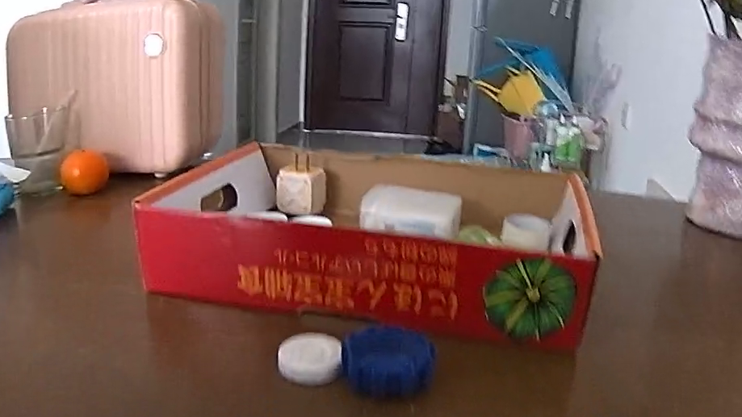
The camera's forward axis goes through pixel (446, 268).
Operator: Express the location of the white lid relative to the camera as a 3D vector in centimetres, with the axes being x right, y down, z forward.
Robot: -7.3, 4.0, 34.5
